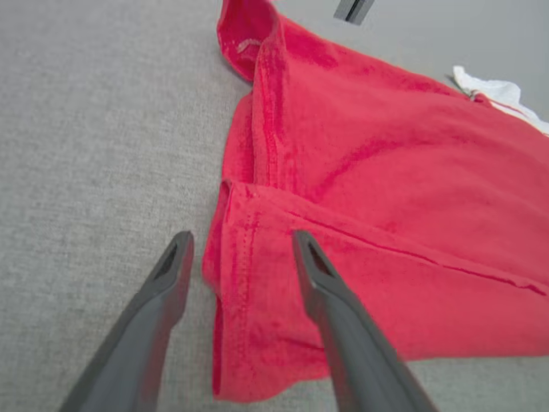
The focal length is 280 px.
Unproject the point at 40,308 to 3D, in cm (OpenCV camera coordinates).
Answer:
(-9.0, 3.9, 9.7)

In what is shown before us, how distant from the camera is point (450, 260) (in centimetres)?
17.0

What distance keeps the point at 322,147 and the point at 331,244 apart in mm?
67

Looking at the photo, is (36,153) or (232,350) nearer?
(232,350)

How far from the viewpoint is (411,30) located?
2.242 feet

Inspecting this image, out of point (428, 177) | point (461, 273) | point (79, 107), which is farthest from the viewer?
point (428, 177)

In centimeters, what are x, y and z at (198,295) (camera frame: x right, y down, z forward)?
(-3.4, 4.0, 12.0)

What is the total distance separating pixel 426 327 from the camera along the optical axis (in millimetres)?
143

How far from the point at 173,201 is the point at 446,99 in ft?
0.819

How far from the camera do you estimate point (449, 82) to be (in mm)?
330

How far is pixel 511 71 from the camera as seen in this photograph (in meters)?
0.768

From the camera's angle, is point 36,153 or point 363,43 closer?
point 36,153

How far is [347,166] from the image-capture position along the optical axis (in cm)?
18.6

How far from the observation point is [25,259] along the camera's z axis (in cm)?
10.3

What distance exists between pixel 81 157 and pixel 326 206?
0.132 m

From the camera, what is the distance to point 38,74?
0.150m

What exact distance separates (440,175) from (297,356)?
0.558ft

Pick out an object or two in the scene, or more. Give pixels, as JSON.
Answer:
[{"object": "hem", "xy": [238, 274]}]
